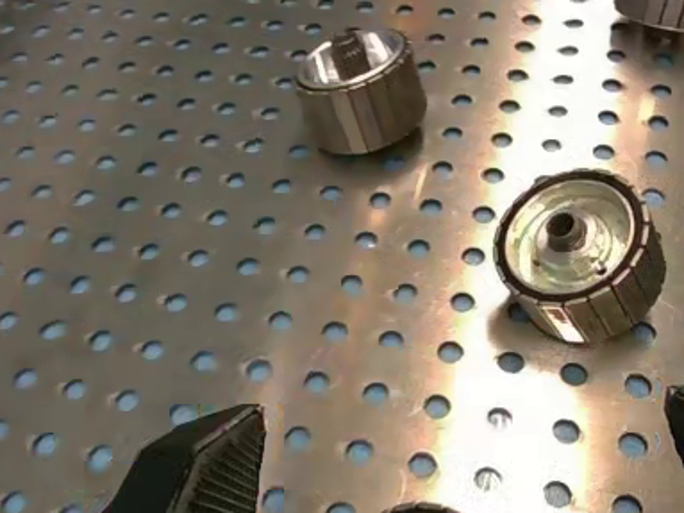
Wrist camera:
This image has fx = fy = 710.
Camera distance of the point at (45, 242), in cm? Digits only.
21.2

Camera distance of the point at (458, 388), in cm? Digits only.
16.4

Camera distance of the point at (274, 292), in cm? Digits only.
18.9

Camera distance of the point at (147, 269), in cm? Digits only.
19.9

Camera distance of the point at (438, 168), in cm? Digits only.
21.0

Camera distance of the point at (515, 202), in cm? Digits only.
17.1

